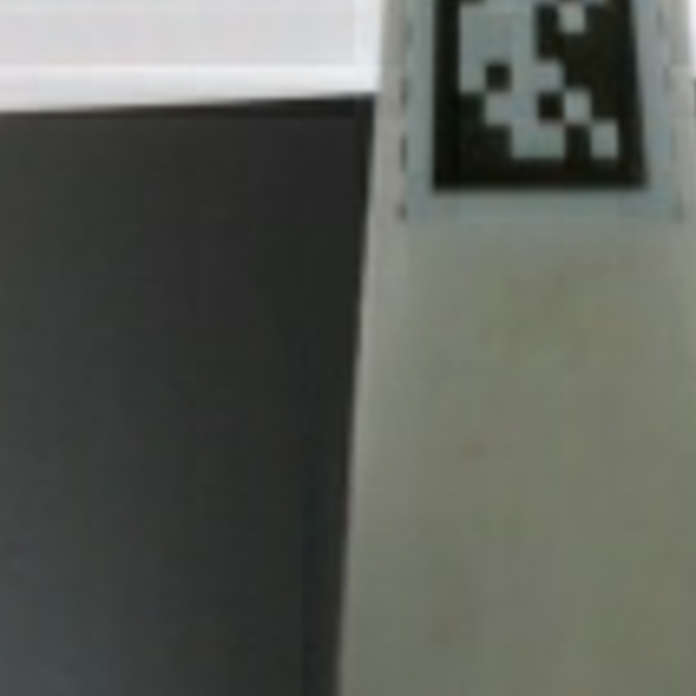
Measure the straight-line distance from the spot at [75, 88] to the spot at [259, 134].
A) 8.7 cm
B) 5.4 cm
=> B
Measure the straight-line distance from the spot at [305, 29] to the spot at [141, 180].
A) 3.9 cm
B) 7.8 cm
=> B
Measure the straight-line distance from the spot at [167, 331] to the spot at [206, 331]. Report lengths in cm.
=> 1.1 cm
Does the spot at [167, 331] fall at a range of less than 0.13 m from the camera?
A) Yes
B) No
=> B
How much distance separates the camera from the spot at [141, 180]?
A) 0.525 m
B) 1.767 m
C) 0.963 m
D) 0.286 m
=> D
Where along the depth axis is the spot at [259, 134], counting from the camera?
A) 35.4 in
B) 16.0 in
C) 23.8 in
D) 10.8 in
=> D
